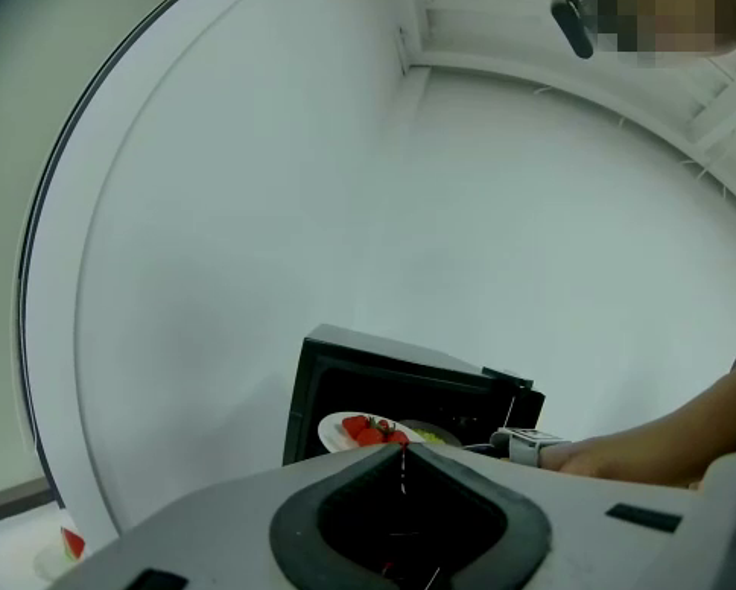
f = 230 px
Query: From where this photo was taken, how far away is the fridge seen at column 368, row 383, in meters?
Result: 0.353 m.
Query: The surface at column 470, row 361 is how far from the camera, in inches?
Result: 36.1 in.
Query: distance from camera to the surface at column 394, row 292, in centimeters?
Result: 106.1 cm.
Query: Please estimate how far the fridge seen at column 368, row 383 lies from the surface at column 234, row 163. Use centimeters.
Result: 62.0 cm.
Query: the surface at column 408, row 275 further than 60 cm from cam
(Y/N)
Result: Y.
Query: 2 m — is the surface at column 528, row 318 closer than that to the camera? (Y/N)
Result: Y.
